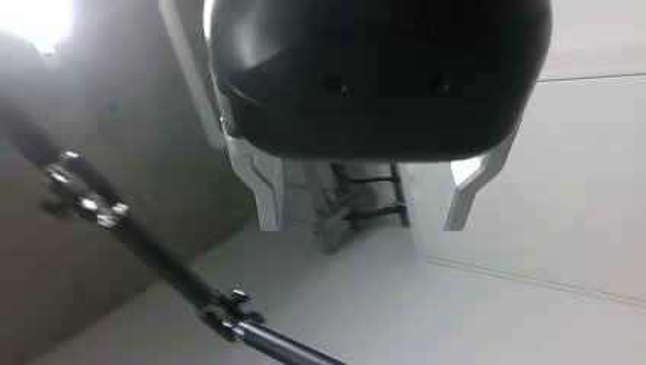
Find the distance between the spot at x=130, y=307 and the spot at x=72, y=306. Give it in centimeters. 23.7 centimeters
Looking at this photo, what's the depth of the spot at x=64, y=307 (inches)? 79.7 inches
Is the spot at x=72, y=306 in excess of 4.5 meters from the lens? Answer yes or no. No
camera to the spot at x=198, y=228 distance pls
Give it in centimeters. 247.2 centimeters
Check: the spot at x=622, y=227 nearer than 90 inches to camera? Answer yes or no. Yes
